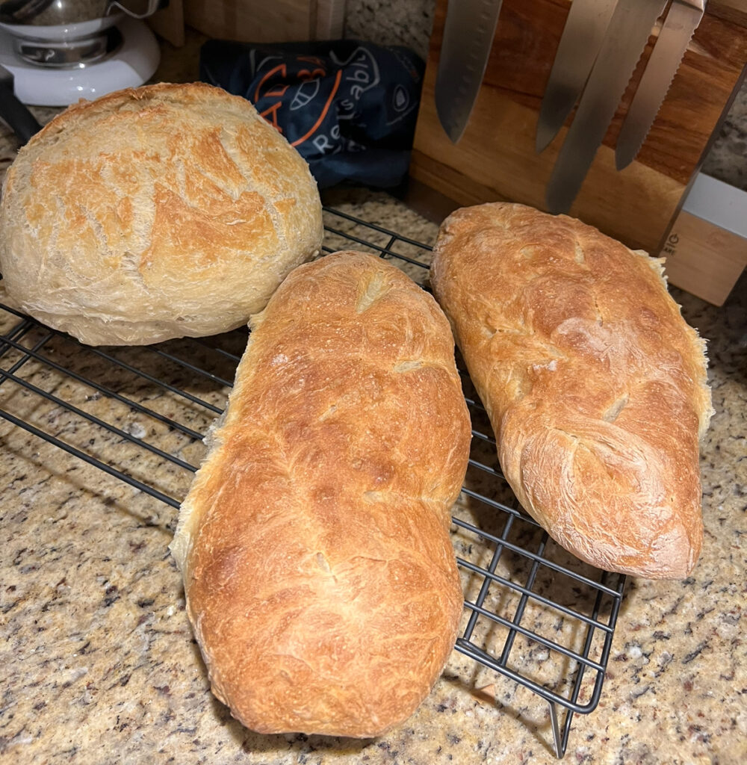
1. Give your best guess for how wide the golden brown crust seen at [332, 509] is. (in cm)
14.4 cm
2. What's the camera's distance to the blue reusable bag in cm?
80.8 cm
